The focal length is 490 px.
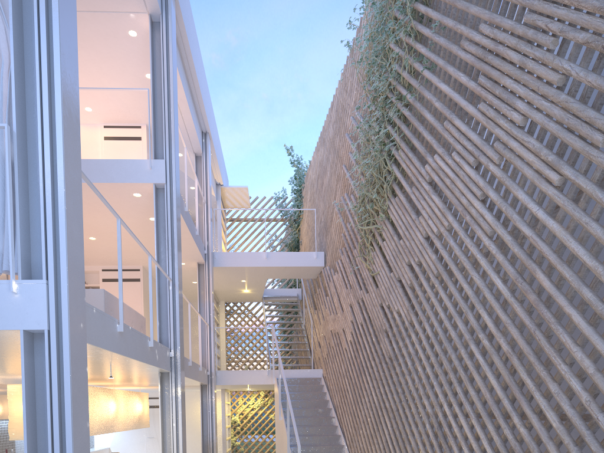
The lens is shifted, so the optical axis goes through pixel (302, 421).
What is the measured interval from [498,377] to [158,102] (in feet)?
10.3

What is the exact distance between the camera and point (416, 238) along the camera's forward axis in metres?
2.83

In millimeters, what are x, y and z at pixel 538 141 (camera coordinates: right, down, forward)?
(858, -1018, 1763)

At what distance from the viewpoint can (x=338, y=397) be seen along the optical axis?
15.7 feet

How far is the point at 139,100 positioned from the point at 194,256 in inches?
55.3

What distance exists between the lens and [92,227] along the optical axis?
4.22 m

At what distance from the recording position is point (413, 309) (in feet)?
10.1

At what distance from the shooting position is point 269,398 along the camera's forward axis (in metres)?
7.49

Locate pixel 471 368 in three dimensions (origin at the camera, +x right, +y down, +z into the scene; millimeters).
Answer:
(780, -242, 2232)

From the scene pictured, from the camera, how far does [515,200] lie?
1.98 metres

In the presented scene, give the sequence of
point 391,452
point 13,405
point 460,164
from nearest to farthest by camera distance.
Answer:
1. point 460,164
2. point 391,452
3. point 13,405

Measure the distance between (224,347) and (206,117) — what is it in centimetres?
302

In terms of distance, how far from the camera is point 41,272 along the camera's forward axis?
1.68 meters

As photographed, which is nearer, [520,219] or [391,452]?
[520,219]

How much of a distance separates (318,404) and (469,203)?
9.99 ft

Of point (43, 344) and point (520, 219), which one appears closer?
point (43, 344)

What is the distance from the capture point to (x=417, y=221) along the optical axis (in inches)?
110

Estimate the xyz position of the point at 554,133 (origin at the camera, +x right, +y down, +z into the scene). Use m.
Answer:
(0.86, -0.98, 1.65)

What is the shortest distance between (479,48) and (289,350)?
4296mm

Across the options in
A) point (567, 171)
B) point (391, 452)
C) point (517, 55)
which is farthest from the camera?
point (391, 452)

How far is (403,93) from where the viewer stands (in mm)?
2954

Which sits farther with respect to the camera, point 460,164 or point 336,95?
point 336,95

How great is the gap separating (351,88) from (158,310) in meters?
2.77
